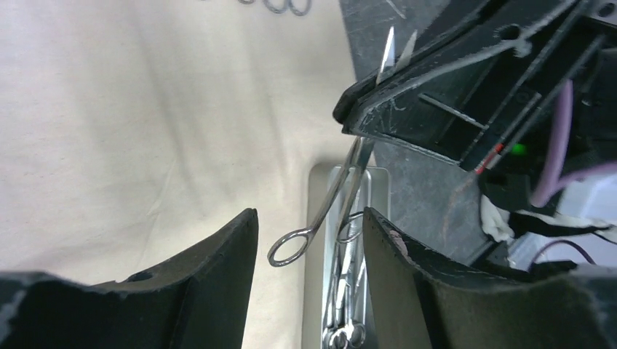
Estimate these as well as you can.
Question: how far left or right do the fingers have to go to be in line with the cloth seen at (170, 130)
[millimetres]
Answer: 102 millimetres left.

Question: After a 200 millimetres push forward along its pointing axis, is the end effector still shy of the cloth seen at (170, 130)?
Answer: No.

